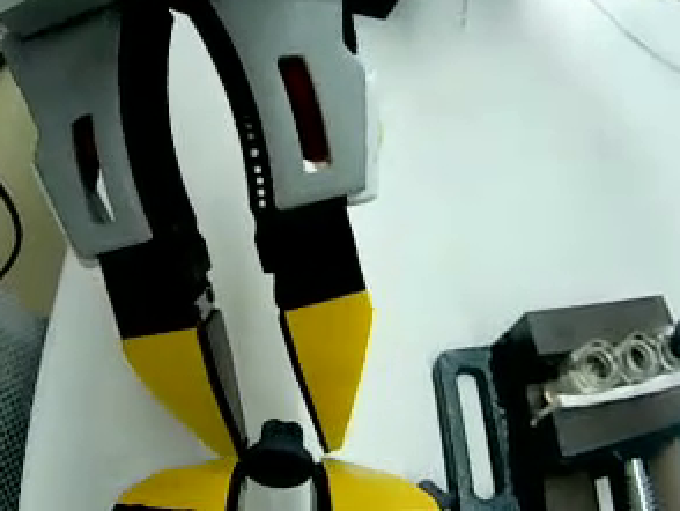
(1) Relative to the camera, is the small dark stopper near <281, 449> nearer than pixel <15, 1>? Write 1 for yes and 0 for no.
Solution: 0
(2) I'd like the distance from the camera to pixel <98, 91>.
Solution: 3.8 inches.
(3) Give the depth of pixel <632, 253> relative to the camera.
Solution: 10.4 inches.
(4) Depth reading at pixel <299, 454>?
Solution: 4.7 inches.
(5) I want to know how far pixel <549, 139> is from the camera.
Solution: 12.5 inches.
(6) Pixel <98, 91> and the small dark stopper near <281, 449>: distance?
Solution: 3.9 inches.
(7) Give the depth of pixel <401, 179> relative to the camera.
Solution: 11.2 inches.
